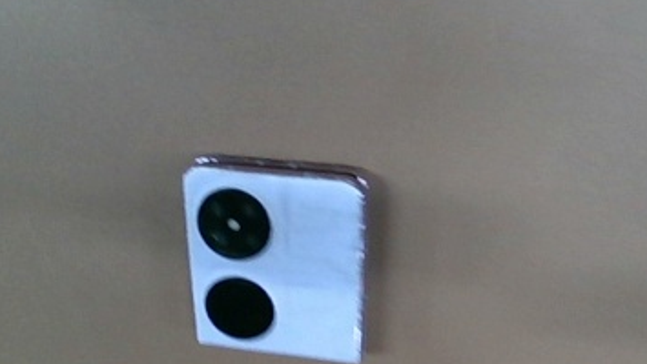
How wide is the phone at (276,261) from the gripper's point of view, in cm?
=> 7.5
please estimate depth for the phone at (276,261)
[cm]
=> 28.6
